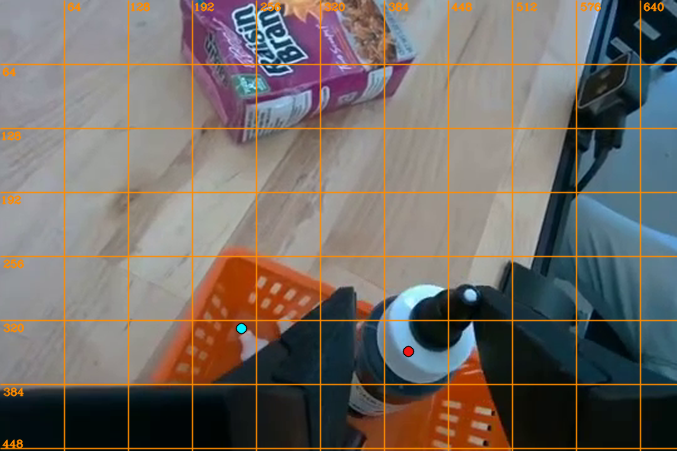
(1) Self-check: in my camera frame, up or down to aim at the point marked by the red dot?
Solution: down
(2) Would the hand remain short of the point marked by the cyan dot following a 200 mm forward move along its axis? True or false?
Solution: false
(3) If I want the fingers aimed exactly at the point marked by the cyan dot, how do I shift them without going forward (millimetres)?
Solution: 75 left and 57 down
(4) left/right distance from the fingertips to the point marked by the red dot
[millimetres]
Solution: 1 left
